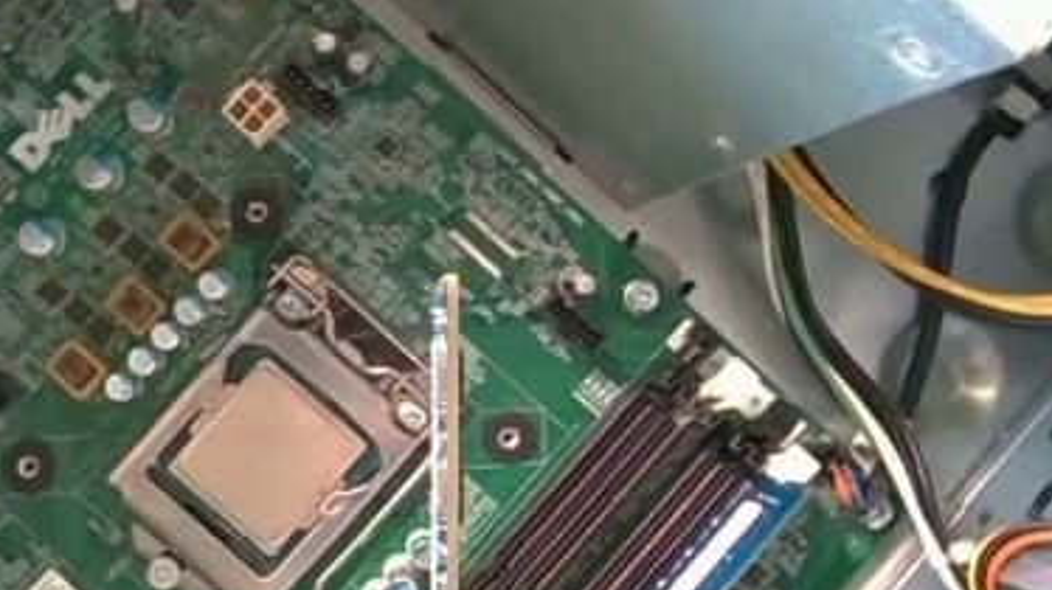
the CPU socket physical width:
6.7 cm
